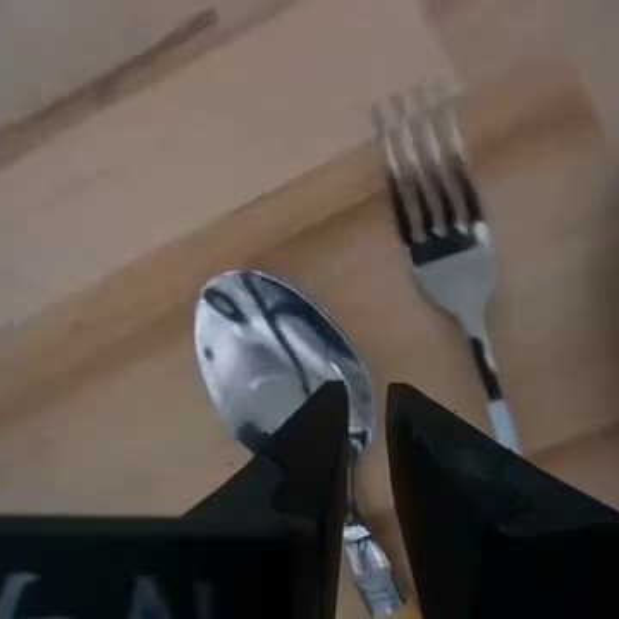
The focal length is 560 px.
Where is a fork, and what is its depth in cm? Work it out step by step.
Pixel: (432, 191)
Endpoints: (416, 284), (494, 262)
Span in pixels = sqrt((494 - 416)^2 + (284 - 262)^2) = 81 px
Real span ≈ 2.1 cm
Depth = focal length * real span / span in pixels = 560 * 2.1 / 81 = 14.5 cm
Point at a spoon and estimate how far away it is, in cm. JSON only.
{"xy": [272, 344], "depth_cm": 13.5}
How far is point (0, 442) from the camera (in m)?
0.174
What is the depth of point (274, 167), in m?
0.153
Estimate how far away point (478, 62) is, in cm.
14.2
